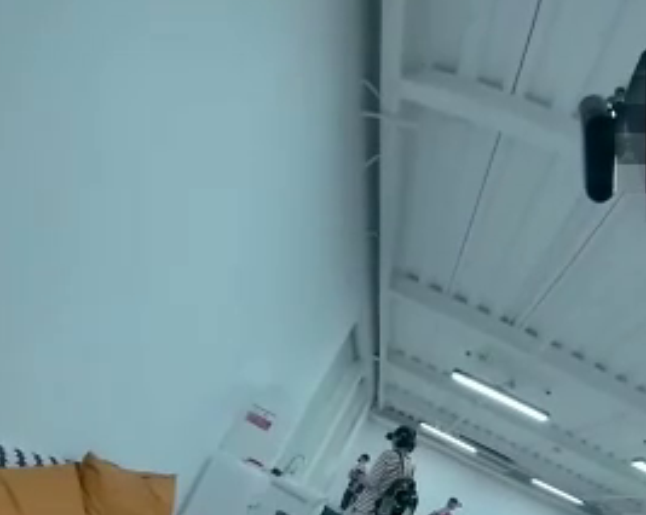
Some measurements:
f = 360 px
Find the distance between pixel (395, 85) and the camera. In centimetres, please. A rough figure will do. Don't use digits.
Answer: One hundred eighty-nine centimetres
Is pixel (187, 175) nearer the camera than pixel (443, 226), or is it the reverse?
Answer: Pixel (187, 175)
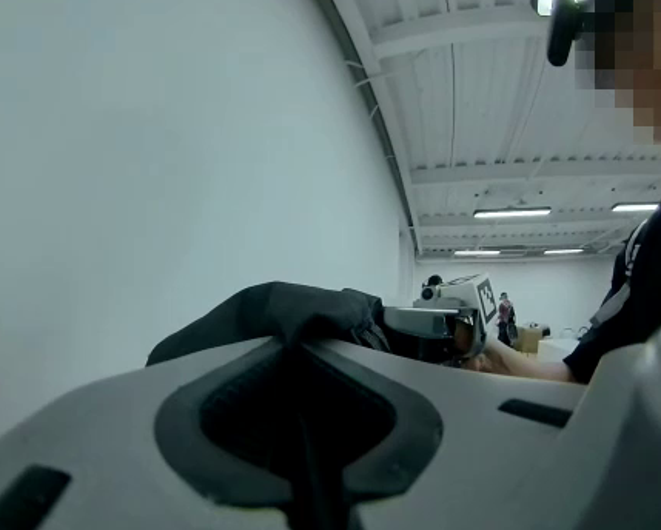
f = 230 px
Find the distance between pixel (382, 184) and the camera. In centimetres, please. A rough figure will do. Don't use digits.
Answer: Two hundred sixteen centimetres
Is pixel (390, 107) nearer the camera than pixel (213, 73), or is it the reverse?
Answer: Pixel (213, 73)
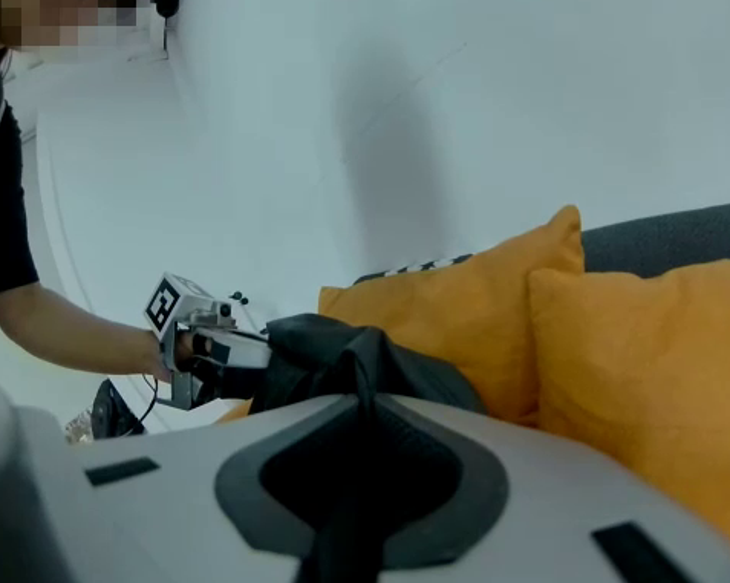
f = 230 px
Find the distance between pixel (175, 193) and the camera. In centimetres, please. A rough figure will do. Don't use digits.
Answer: One hundred four centimetres
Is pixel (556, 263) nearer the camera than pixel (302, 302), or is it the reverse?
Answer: Pixel (556, 263)
